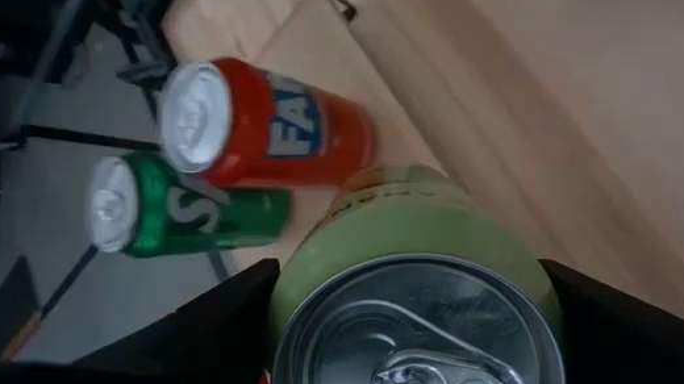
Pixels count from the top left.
closest to cam between point (267,249) and point (1,304)? Reply in plain English. Point (267,249) is nearer.
Which is nearest the camera out of point (480,46) and point (76,41)? Reply in plain English. Pretty sure it's point (480,46).
Quick check: how far is point (553,12) from point (267,249)? Reply in plain English. It comes to 264 millimetres.
How far away from the viewer does point (508,222) sit? Reply in plain English. The camera is 278 millimetres from point (508,222).
